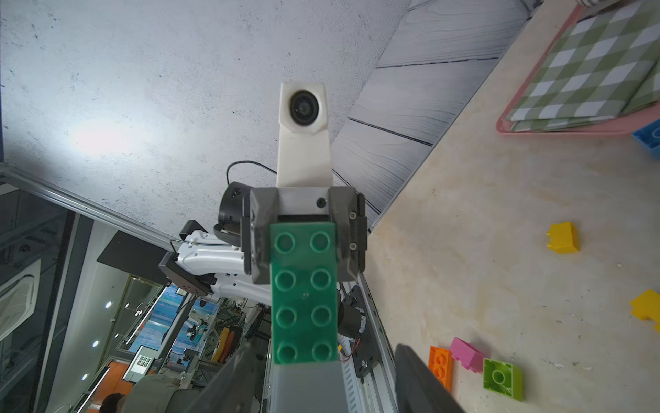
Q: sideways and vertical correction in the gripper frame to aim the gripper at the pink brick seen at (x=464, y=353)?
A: It's 17.8 cm to the right and 19.0 cm down in the gripper's frame.
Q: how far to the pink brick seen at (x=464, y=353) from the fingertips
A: I estimate 29.3 cm.
